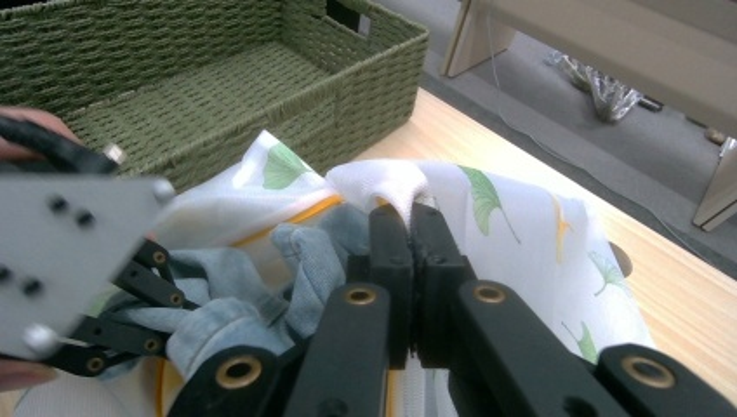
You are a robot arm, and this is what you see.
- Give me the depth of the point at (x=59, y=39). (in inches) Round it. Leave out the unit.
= 15
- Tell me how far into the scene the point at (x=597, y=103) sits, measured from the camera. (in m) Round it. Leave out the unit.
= 1.80
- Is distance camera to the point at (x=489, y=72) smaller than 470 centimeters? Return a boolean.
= True
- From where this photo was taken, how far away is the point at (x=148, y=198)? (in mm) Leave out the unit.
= 127
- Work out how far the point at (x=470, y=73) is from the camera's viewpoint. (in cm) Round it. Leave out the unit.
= 190
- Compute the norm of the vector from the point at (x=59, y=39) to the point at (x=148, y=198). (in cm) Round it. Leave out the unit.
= 38
